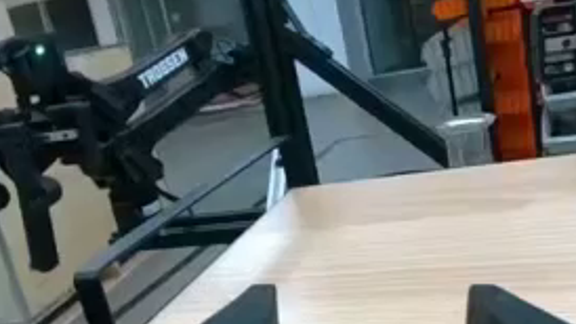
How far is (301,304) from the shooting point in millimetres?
274

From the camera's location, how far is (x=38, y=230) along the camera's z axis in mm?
712

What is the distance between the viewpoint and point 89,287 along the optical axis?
0.865ft

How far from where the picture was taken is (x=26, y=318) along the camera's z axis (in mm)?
2766

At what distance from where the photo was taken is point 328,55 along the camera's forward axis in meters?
0.740

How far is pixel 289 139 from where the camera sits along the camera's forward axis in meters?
0.744

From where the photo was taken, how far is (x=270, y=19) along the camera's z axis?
0.730 metres

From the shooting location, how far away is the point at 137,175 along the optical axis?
33.88 inches

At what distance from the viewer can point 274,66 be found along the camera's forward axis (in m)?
0.736

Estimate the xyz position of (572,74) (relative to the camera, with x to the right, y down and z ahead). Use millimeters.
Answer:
(217, -66, 519)
